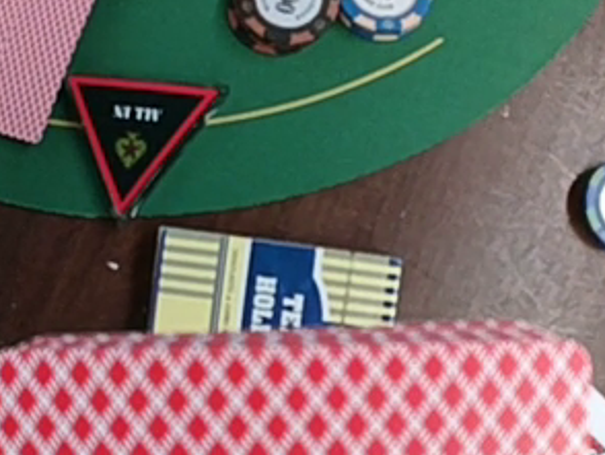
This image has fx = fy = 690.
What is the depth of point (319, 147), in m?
0.270
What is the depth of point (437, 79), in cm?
27.1
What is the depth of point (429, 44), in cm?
27.1
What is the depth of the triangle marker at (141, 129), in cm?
27.2
